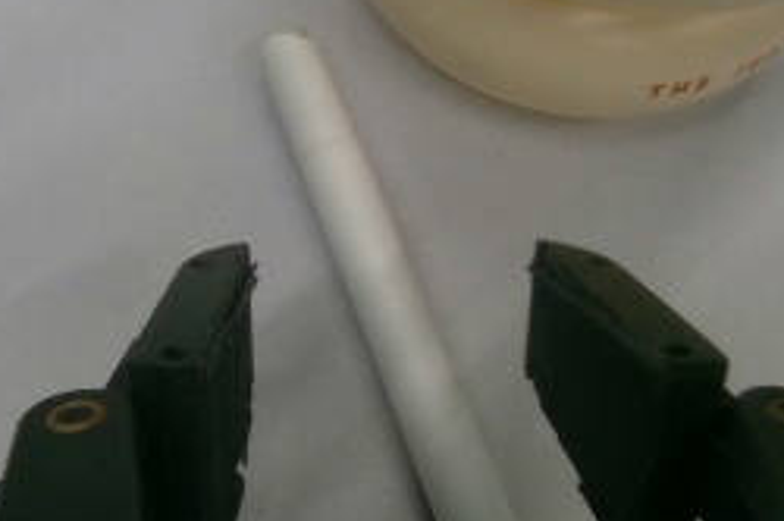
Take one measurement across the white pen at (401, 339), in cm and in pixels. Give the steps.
True size ≈ 1.2 cm
Edges: (372, 351), (433, 326)
Apparent size = √((433 - 372)² + (351 - 326)²) = 66 px
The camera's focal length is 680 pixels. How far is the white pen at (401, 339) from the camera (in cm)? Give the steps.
Depth = focal length × true size / apparent size = 680 × 1.2 / 66 = 12.4 cm
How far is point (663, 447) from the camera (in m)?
0.072
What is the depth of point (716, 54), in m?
0.118
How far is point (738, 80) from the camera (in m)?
0.127
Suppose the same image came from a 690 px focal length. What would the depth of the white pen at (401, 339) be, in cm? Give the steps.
Depth = focal length × true size / apparent size = 690 × 1.2 / 66 = 12.5 cm
